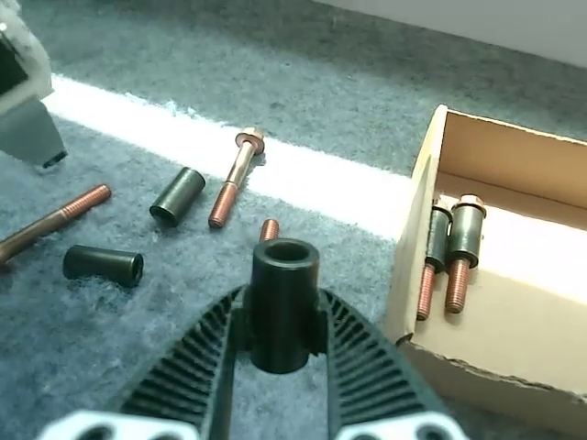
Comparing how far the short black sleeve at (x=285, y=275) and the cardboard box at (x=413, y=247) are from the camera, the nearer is the short black sleeve.
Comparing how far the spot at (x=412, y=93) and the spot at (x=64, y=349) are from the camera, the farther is the spot at (x=412, y=93).
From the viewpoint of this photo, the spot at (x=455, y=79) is 353 millimetres away.
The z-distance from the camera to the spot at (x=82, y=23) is 355 millimetres.
